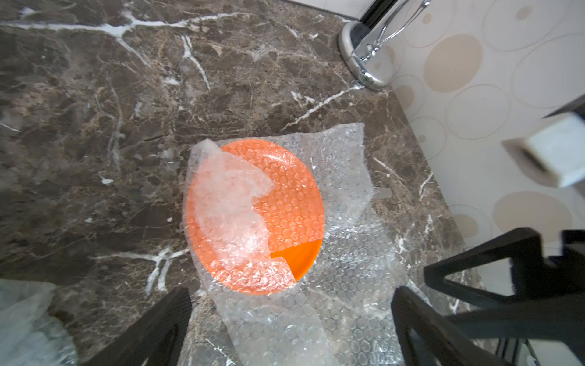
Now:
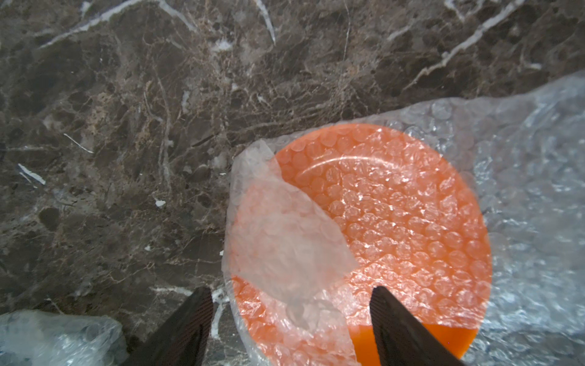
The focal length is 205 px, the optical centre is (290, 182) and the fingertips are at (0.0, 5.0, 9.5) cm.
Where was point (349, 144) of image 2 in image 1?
[259, 148]
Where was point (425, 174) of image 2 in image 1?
[294, 166]
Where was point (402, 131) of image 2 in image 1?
[283, 145]
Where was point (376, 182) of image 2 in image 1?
[273, 170]
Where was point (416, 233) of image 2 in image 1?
[293, 197]
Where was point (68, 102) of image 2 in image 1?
out of view
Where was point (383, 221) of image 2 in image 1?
[277, 192]
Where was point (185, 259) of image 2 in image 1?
[133, 227]
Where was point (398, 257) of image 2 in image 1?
[285, 211]
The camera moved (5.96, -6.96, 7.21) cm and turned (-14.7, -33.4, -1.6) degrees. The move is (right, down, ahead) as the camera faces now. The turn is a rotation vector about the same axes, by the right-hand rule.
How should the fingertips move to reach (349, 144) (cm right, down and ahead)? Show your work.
In image 1: (259, 148)
Lens distortion: small
Corrected for the turn = (259, 148) rotated by (14.7, 33.4, 1.6) degrees = (390, 83)
Disparity in y = 83 - 144 = -61 px
Pixels from centre = 83 - 182 = -99 px
Depth = (focal length * move down - pixels from centre * move ahead) / disparity = (205 * (-6.96) - (-99) * 7.21) / (-61) = (-1426.8 - (-713.79)) / (-61) = -713.01 / (-61) = 11.7 cm
Right of the camera = (x - centre x) * depth / focal length = (349 - 290) * 11.7 / 205 = 3.4 cm
Down from the camera = (y - centre y) * depth / focal length = (144 - 182) * 11.7 / 205 = -2.2 cm
From the fingertips = (right, down, depth) - fingertips = (3.4, -2.2, 11.7) - (0.0, 5.0, 9.5) = (3.4, -7.2, 2.2) cm
Between the fingers? no
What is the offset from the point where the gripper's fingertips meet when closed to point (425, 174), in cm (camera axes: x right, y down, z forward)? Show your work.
In image 1: (294, 166)
Lens distortion: small
Corrected for the turn = (294, 166) rotated by (14.7, 33.4, 1.6) degrees = (438, 101)
Disparity in y = 101 - 174 = -73 px
Pixels from centre = 101 - 182 = -81 px
Depth = (focal length * move down - pixels from centre * move ahead) / disparity = (205 * (-6.96) - (-81) * 7.21) / (-73) = (-1426.8 - (-584.01)) / (-73) = -842.79 / (-73) = 11.5 cm
Right of the camera = (x - centre x) * depth / focal length = (425 - 290) * 11.5 / 205 = 7.6 cm
Down from the camera = (y - centre y) * depth / focal length = (174 - 182) * 11.5 / 205 = -0.4 cm
From the fingertips = (right, down, depth) - fingertips = (7.6, -0.4, 11.5) - (0.0, 5.0, 9.5) = (7.6, -5.4, 2.0) cm
Between the fingers? no
